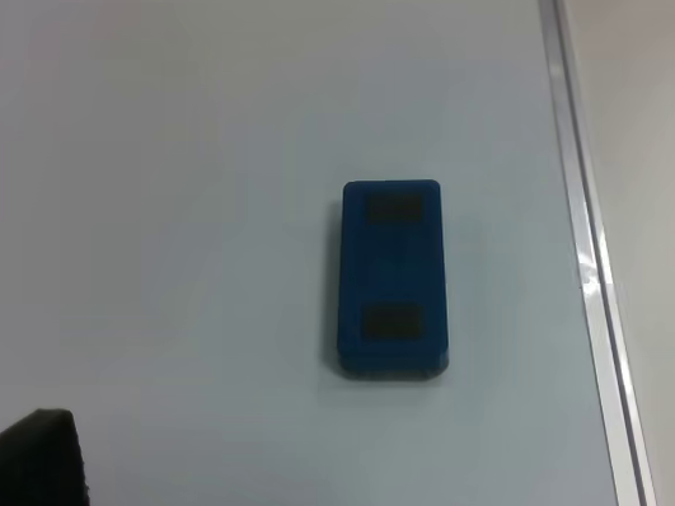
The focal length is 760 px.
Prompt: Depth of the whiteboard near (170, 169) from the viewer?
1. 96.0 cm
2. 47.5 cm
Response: 2.

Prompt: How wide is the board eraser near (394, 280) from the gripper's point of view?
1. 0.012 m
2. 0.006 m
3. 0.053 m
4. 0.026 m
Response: 3.

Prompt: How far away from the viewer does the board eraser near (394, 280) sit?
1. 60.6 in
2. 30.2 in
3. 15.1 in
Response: 3.

